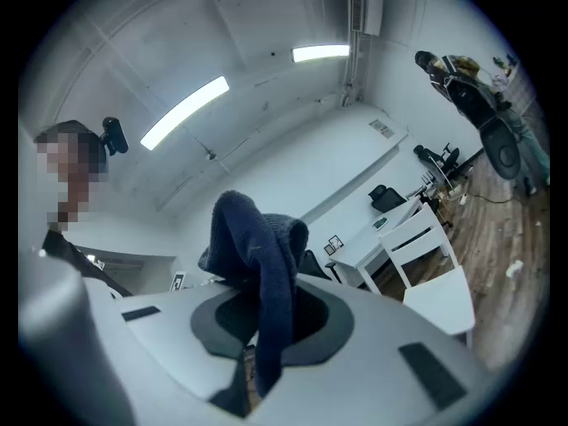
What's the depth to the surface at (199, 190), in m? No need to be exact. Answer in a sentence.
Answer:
The surface at (199, 190) lies at roughly 2.3 meters from the camera.
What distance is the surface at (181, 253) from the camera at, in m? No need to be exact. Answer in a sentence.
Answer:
The camera is separated from the surface at (181, 253) by 2.0 meters.
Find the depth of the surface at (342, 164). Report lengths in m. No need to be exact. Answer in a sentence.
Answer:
Measured from the camera, the surface at (342, 164) is 1.9 meters away.
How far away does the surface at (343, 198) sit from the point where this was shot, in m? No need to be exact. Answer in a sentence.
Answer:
The camera is separated from the surface at (343, 198) by 1.9 meters.
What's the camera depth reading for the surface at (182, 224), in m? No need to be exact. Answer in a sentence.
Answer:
The range from the camera to the surface at (182, 224) is 2.2 meters.
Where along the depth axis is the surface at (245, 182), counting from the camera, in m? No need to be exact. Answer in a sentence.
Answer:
The estimated depth of the surface at (245, 182) from the camera is 2.2 meters.
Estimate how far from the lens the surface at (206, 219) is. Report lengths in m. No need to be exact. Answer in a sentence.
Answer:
The camera's distance to the surface at (206, 219) comes out to 2.1 meters.
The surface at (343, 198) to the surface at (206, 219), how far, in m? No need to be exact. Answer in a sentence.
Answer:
The segment joining the surface at (343, 198) and the surface at (206, 219) has a length of 2.4 meters.
